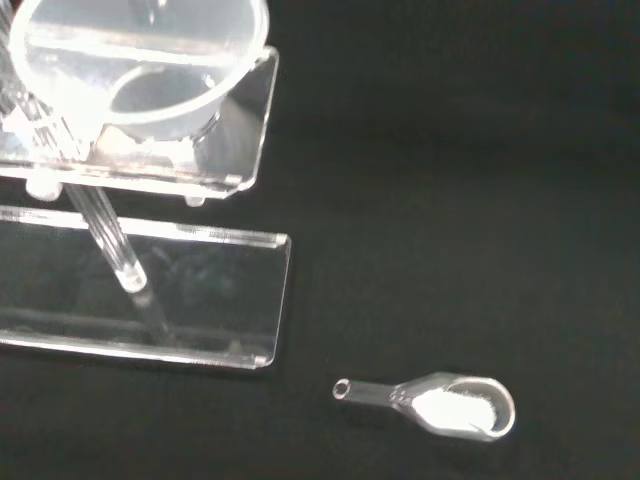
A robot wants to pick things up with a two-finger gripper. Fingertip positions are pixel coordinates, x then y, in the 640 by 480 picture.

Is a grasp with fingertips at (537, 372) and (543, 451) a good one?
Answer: No

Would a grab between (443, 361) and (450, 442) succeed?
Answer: Yes

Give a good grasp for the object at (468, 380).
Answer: [[459, 444], [464, 363]]

